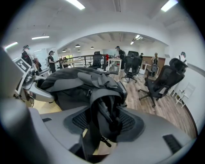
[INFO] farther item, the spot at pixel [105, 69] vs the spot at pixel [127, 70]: spot at pixel [105, 69]
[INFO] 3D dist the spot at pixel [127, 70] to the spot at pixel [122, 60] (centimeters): 164
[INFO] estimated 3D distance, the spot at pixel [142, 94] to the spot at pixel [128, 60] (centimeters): 117
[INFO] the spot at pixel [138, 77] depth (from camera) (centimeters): 229
